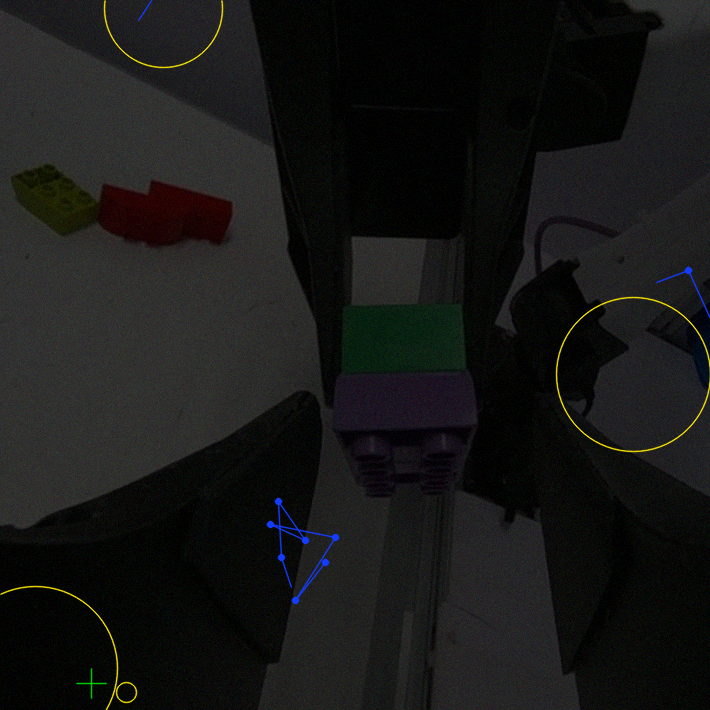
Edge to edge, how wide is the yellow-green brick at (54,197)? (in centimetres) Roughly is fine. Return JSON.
{"estimate_cm": 4}

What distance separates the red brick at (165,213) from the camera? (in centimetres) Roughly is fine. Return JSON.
{"estimate_cm": 47}

